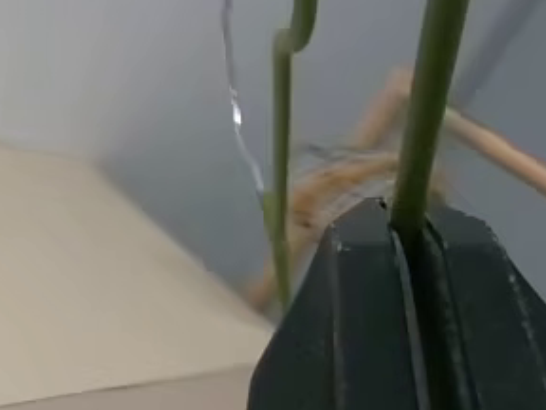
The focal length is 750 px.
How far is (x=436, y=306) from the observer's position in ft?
0.24

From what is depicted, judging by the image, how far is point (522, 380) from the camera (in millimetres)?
64

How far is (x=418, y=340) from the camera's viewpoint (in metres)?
0.07

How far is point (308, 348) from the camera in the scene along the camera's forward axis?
0.07 meters

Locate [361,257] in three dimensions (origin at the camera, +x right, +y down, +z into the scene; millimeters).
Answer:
(9, 5, 78)

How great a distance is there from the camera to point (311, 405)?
6.5cm

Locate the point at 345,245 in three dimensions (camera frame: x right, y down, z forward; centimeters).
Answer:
(0.8, 0.4, 8.0)

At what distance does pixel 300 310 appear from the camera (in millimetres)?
75

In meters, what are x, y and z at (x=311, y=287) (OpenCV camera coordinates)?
(0.004, 0.009, 0.077)

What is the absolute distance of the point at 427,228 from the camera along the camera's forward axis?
8.3cm

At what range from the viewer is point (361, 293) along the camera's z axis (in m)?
0.07

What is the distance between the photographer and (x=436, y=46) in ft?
0.25
